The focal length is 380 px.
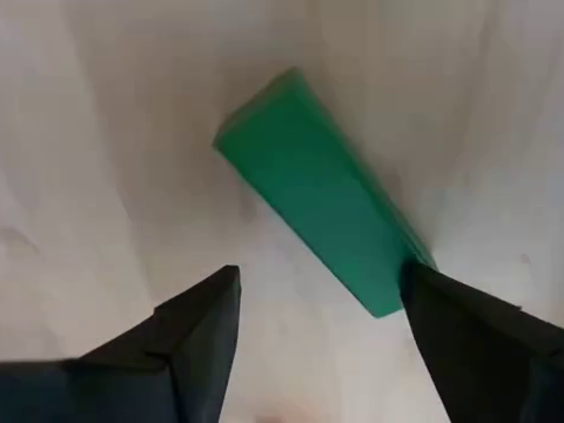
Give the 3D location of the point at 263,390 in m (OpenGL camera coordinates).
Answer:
(-0.008, -0.079, -0.166)

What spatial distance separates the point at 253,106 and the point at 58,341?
134 millimetres

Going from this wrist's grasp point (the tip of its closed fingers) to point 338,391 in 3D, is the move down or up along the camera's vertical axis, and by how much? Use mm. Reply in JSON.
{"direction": "down", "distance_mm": 59}

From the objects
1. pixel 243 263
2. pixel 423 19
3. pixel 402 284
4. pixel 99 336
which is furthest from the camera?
pixel 99 336

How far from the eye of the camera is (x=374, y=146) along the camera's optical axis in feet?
0.323

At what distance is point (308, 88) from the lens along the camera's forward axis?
0.090 metres

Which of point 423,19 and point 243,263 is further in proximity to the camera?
point 243,263

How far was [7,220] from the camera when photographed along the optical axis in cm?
12.2

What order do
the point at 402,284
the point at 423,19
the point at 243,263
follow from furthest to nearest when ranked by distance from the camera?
the point at 243,263, the point at 402,284, the point at 423,19

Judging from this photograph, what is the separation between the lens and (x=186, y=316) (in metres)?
0.071

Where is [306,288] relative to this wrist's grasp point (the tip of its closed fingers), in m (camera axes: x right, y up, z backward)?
(-0.003, -0.007, -0.020)

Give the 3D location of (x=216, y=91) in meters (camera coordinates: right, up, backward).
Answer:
(-0.016, 0.029, -0.093)

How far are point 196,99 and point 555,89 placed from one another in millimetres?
85

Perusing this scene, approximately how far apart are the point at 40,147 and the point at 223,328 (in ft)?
0.239

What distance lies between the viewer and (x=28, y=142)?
0.105 meters

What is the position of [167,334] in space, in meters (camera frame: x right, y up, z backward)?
(-0.019, -0.021, -0.064)

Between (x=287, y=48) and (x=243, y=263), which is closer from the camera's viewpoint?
(x=287, y=48)

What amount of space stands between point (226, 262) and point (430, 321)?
0.066m

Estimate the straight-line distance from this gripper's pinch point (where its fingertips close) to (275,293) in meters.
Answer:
0.028

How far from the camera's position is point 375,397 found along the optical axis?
6.41 inches

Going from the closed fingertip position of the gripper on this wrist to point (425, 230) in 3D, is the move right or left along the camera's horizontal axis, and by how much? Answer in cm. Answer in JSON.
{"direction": "right", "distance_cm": 3.1}

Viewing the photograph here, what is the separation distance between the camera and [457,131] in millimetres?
94

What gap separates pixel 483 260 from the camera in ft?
0.382

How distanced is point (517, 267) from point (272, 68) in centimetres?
9.5

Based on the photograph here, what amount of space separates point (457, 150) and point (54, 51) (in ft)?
0.335

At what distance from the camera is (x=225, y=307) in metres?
0.085
